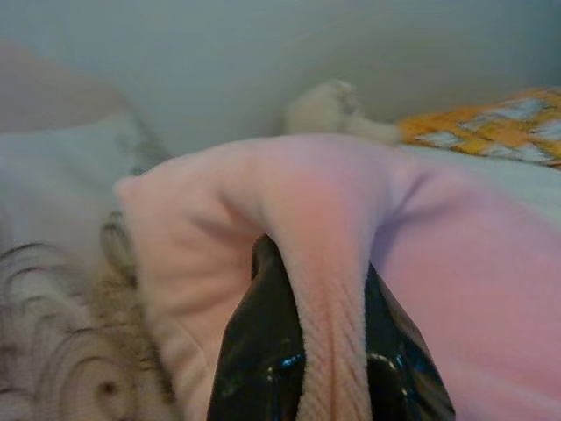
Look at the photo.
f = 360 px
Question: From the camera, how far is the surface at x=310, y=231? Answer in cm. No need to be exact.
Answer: 7 centimeters

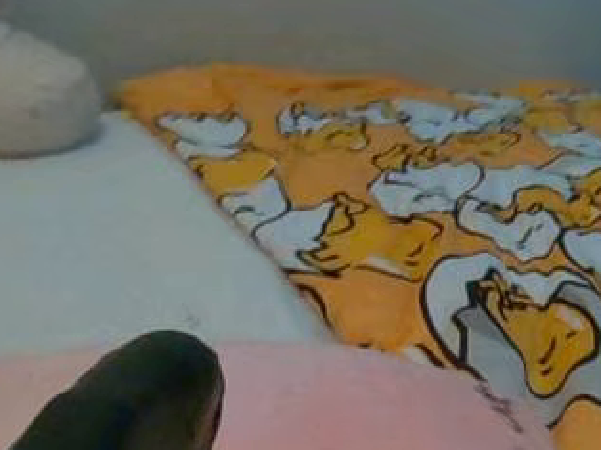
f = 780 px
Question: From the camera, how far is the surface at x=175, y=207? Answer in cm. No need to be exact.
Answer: 83 centimeters

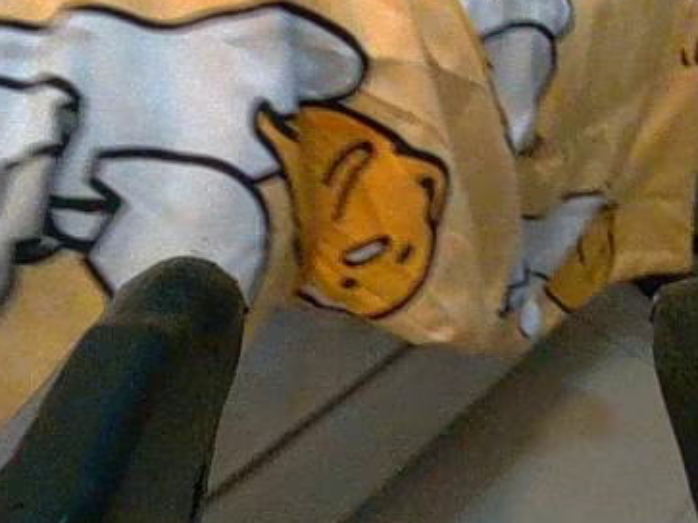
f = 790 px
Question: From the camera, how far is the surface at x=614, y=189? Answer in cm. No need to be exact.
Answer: 79 centimeters

